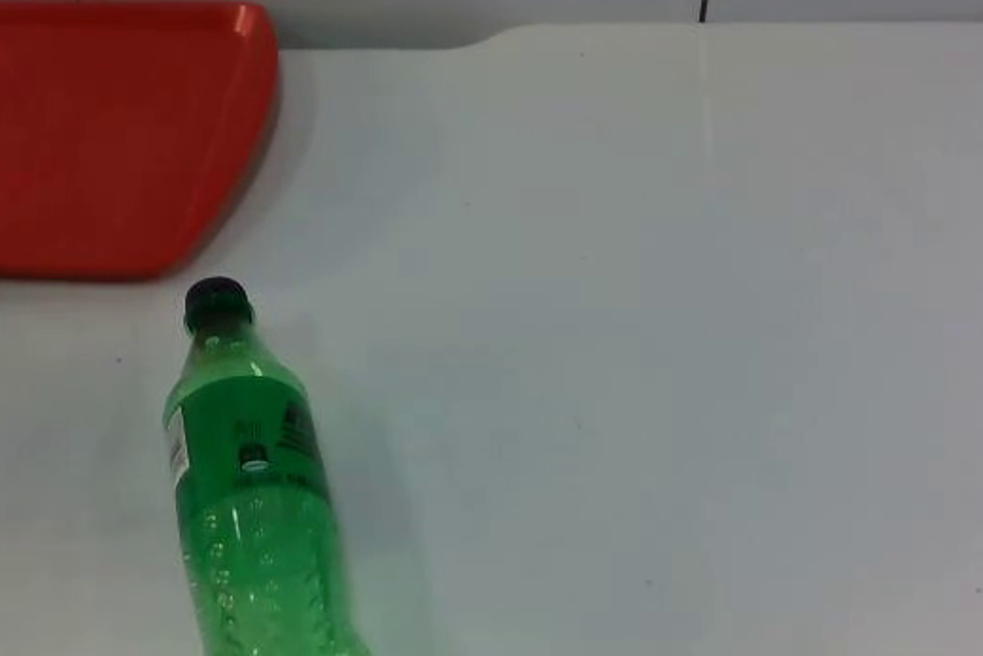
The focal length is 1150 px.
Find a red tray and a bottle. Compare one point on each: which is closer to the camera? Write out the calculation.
Red tray: pixel (19, 137), depth ≈ 67.8 cm
Bottle: pixel (284, 655), depth ≈ 36.9 cm
Depths: 36.9 < 67.8
Answer: bottle
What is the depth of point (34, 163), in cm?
66.1
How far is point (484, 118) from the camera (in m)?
0.674
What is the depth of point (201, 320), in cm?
52.0
